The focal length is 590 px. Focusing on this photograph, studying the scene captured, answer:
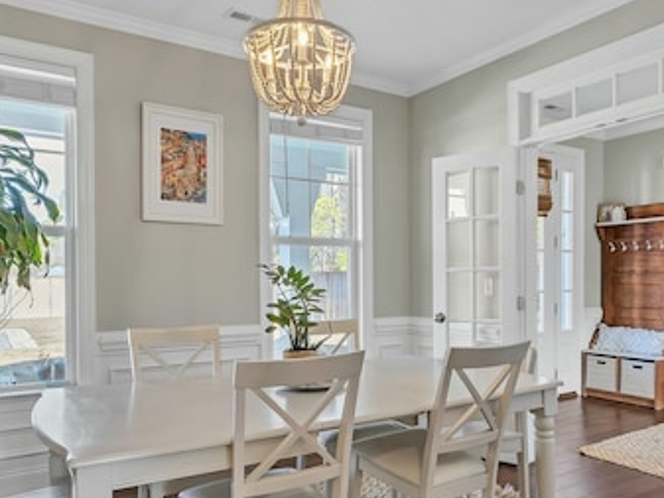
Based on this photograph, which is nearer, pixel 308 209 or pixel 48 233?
pixel 48 233

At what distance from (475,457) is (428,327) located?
89.8 inches

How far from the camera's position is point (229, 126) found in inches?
157

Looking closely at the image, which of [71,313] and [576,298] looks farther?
[576,298]

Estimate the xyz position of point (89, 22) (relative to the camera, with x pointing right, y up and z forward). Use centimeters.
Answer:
(-139, 129, 353)

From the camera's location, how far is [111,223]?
353 cm

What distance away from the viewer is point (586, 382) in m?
5.71

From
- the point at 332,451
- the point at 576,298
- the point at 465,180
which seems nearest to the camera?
the point at 332,451

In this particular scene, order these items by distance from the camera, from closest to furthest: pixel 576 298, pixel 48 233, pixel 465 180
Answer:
pixel 48 233 < pixel 465 180 < pixel 576 298

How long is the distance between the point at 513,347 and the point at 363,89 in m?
3.01

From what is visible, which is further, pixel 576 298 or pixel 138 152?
pixel 576 298

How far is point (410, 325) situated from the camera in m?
4.75

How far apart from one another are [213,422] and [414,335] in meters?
3.04

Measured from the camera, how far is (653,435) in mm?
4197

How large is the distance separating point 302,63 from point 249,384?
1.24 meters

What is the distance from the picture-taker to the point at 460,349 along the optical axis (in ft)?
6.59

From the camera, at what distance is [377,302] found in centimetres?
462

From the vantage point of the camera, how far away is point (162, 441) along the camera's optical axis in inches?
66.4

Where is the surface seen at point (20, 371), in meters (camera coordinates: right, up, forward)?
(-1.73, -0.69, 3.33)

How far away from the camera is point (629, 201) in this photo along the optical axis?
590cm

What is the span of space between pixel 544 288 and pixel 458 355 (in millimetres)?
4032

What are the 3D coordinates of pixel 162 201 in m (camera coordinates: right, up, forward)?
(-1.03, 0.28, 3.69)

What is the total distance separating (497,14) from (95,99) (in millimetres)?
2408
